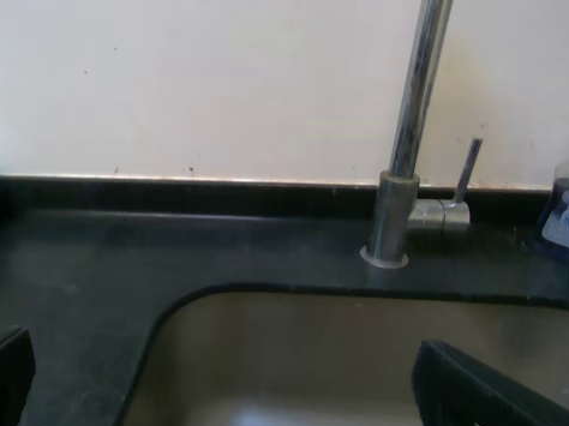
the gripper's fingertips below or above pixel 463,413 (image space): above
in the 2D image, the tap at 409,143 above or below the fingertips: above
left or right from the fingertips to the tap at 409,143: right
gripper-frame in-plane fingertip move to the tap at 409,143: right by 161 millimetres; down by 32 millimetres
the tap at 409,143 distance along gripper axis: 282 millimetres
